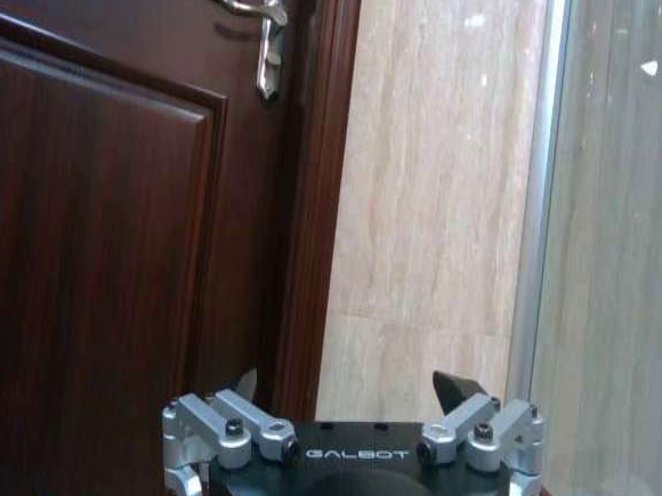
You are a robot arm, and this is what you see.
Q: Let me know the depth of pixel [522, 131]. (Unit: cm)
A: Maybe 85.1 centimetres.
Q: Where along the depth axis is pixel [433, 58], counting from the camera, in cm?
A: Roughly 73.7 centimetres.
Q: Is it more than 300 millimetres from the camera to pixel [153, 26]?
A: yes
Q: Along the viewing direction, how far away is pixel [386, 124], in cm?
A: Roughly 69.1 centimetres from the viewpoint.
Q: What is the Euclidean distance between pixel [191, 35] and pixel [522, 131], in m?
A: My estimate is 0.716 metres.
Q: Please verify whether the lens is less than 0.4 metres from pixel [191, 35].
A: no
